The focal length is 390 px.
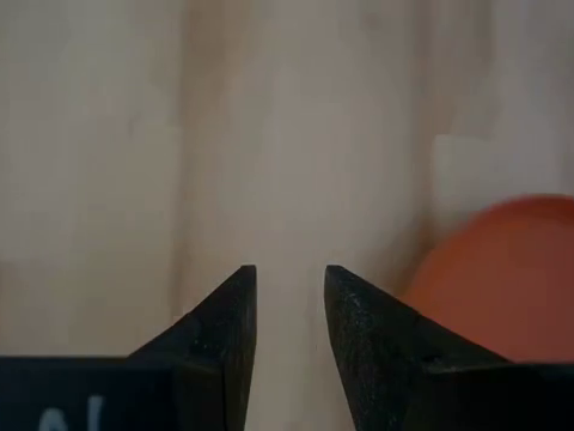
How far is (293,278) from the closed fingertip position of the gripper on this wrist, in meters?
0.080

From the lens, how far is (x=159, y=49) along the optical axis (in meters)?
0.180

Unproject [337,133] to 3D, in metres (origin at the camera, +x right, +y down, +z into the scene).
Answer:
(0.026, -0.043, 0.206)

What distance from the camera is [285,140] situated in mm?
196

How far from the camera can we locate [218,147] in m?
0.184

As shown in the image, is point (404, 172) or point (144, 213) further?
point (404, 172)

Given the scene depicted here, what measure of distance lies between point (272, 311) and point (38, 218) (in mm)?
110

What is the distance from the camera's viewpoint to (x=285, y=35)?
0.665 ft

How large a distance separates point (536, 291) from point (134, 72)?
24.6 cm

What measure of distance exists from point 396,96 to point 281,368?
157mm

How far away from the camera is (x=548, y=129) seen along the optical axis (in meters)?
0.256

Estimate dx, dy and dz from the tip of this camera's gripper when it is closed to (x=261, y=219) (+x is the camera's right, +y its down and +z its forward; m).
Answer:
(-0.016, -0.018, 0.078)

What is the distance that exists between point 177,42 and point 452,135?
0.160 metres

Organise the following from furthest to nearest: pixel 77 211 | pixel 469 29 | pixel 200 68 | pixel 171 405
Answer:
1. pixel 469 29
2. pixel 200 68
3. pixel 77 211
4. pixel 171 405

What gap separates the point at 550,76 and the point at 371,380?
271 mm

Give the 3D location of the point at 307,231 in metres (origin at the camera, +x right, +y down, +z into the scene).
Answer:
(0.010, 0.008, 0.194)

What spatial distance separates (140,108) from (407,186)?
0.143 metres

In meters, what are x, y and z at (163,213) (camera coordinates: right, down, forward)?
(-0.056, -0.001, 0.172)

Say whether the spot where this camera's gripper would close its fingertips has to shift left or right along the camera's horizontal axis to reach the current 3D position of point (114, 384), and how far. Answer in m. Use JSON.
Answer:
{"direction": "left", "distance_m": 0.018}

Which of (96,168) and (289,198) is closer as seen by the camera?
(96,168)

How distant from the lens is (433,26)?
235 millimetres

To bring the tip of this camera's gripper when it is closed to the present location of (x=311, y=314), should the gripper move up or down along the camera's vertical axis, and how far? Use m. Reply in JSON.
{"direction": "down", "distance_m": 0.028}

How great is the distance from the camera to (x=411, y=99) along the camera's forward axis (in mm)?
224

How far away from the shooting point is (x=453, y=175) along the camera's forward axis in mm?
228

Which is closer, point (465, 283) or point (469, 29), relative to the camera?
point (465, 283)

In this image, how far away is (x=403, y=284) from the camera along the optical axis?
209 mm

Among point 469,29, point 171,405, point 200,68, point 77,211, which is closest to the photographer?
point 171,405
